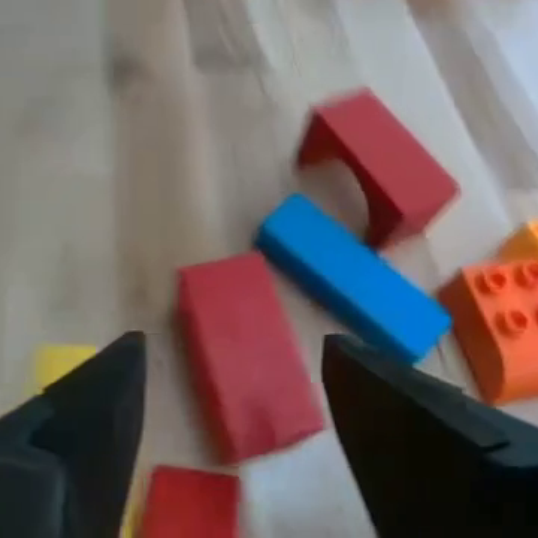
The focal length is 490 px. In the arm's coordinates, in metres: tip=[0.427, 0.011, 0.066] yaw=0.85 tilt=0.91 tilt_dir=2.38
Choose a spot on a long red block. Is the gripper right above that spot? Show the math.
Long red block: pixel (242, 354)
Spot straight below the gripper: (227, 401)
Gap right in the image ~ 0.005 m
Gap up in the image ~ 0.014 m
Image right, in the arm's axes = (cos(yaw), sin(yaw)) = (cos(0.85), sin(0.85)) = (0.660, 0.751)
Image up, in the arm's axes = (-sin(yaw), cos(yaw)) = (-0.751, 0.660)
Move = gap right * image right + gap up * image up = 0.005 * (0.660, 0.751) + 0.014 * (-0.751, 0.660) = (-0.007, 0.013) m
Goal = tip + move = (0.427, 0.011) + (-0.007, 0.013) = (0.420, 0.024) m
Length of the move = sqrt((-0.007)**2 + 0.013**2) = 0.015 m
Lined up (within 0.02 m)? 0.015 < 0.02, so yes
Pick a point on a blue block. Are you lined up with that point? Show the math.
Blue block: pixel (345, 275)
Spot straight below the gripper: (227, 401)
Gap right in the image ~ 0.046 m
Gap up in the image ~ 0.050 m
Image right, in the arm's axes = (cos(yaw), sin(yaw)) = (cos(0.85), sin(0.85)) = (0.660, 0.751)
Image up, in the arm's axes = (-sin(yaw), cos(yaw)) = (-0.751, 0.660)
Move = gap right * image right + gap up * image up = 0.046 * (0.660, 0.751) + 0.050 * (-0.751, 0.660) = (-0.007, 0.068) m
Goal = tip + move = (0.427, 0.011) + (-0.007, 0.068) = (0.420, 0.079) m
Length of the move = sqrt((-0.007)**2 + 0.068**2) = 0.068 m
Lined up (within 0.02 m)? 0.068 >= 0.02, so no
